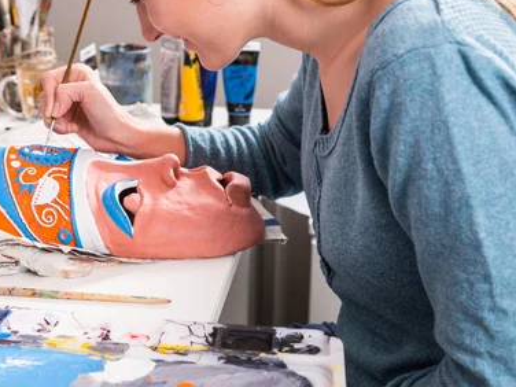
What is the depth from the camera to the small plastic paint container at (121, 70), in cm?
143.9
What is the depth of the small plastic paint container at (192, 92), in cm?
137.5
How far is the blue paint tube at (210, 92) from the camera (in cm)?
139.1
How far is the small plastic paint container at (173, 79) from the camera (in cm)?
139.6
